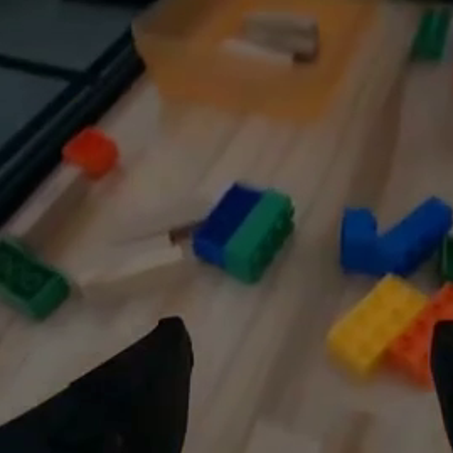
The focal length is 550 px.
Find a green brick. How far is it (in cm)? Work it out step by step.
Position in the image: (21, 278)
Endpoints: (4, 301), (35, 259)
Size in the image = sqrt((35 - 4)^2 + (301 - 259)^2) = 52 px
Physical size ≈ 3.5 cm
Distance from the camera = focal length * physical size / size in the image = 550 * 3.5 / 52 = 37.0 cm
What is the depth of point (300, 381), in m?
0.34
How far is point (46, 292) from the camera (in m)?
0.36
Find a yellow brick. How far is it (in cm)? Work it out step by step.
Position in the image: (369, 327)
Endpoints: (356, 307), (394, 338)
Size in the image = sqrt((394 - 356)^2 + (338 - 307)^2) = 49 px
Physical size ≈ 3.0 cm
Distance from the camera = focal length * physical size / size in the image = 550 * 3.0 / 49 = 33.7 cm
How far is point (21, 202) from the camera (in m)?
0.44
